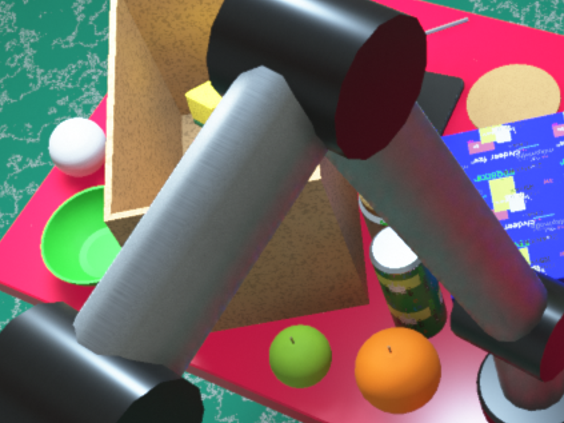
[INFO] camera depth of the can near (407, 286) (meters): 1.19
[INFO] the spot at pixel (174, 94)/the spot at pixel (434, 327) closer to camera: spot at pixel (434, 327)
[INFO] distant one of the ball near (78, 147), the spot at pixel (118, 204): ball near (78, 147)
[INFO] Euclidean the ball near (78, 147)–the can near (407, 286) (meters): 0.45
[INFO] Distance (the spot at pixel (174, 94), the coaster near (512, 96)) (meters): 0.38
